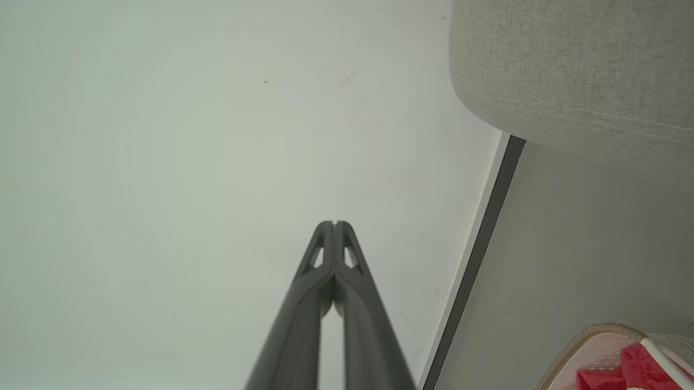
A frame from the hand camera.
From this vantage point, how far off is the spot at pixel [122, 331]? The depth is 78.0 cm.
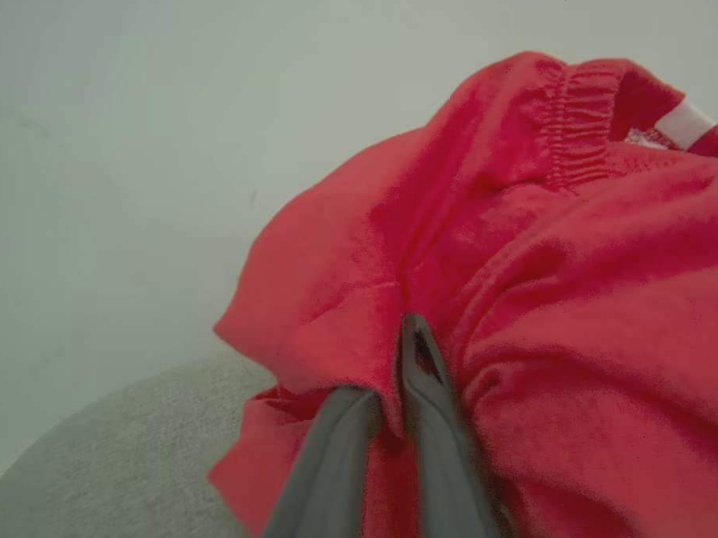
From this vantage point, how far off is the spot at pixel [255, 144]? The depth is 38.0 cm.
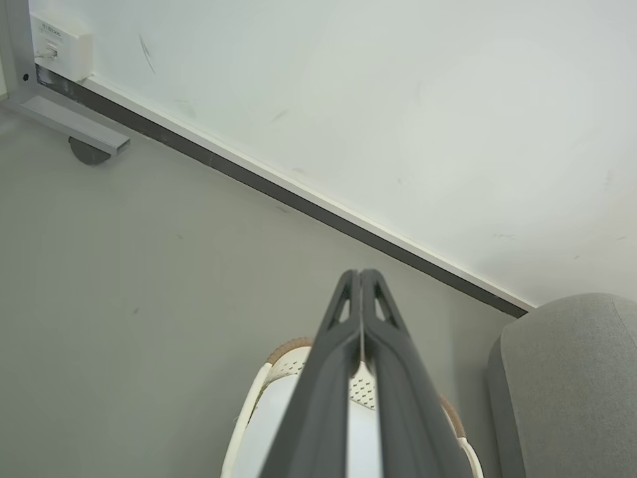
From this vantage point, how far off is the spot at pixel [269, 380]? The depth is 42.8 cm.
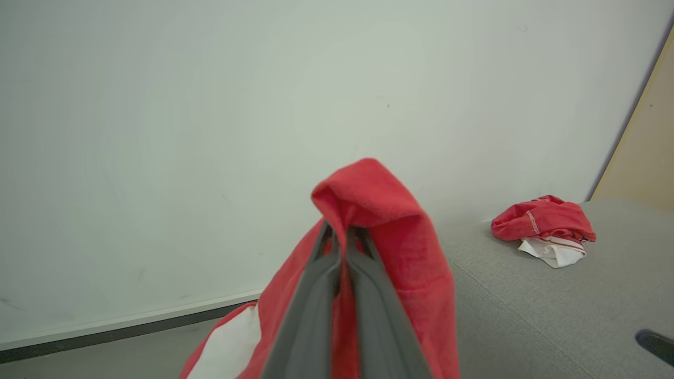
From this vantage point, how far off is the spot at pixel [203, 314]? The depth is 71.8 cm.
